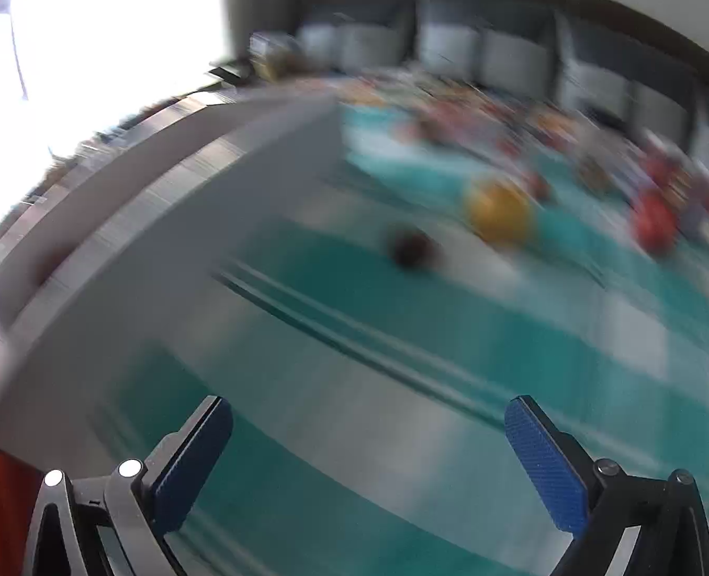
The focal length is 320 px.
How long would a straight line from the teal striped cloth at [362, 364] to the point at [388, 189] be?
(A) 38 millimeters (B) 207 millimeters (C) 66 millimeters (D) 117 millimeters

(B)

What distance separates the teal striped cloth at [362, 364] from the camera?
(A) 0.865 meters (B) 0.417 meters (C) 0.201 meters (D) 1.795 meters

(C)

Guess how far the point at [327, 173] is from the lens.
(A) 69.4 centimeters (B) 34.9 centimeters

(B)

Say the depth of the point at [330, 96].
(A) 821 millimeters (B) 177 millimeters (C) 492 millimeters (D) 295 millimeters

(D)

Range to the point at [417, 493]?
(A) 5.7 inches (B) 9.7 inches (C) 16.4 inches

(A)

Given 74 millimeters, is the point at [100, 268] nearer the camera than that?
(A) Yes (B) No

(B)

